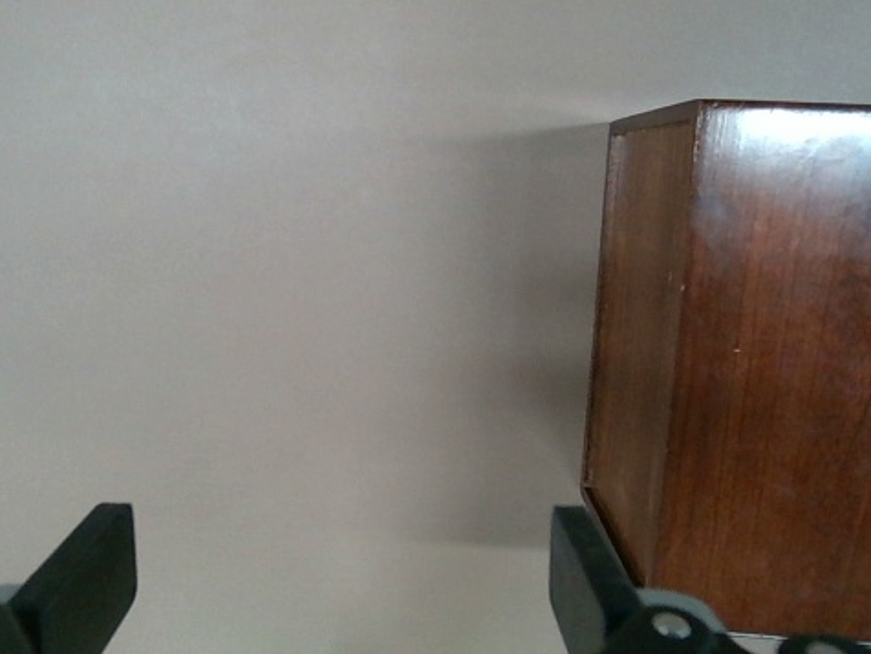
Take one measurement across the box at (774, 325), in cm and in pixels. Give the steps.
Physical span ≈ 33.7 cm
Endpoints: (774, 105), (774, 631)
Span in the image = 631 - 105 = 526 px
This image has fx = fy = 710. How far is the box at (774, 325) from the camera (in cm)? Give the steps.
Depth = focal length × physical span / span in the image = 710 × 33.7 / 526 = 45.5 cm
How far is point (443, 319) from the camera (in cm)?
66.1
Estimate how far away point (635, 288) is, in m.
0.530
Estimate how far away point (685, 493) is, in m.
0.451
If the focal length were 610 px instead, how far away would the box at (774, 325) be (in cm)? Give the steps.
Depth = focal length × physical span / span in the image = 610 × 33.7 / 526 = 39.1 cm
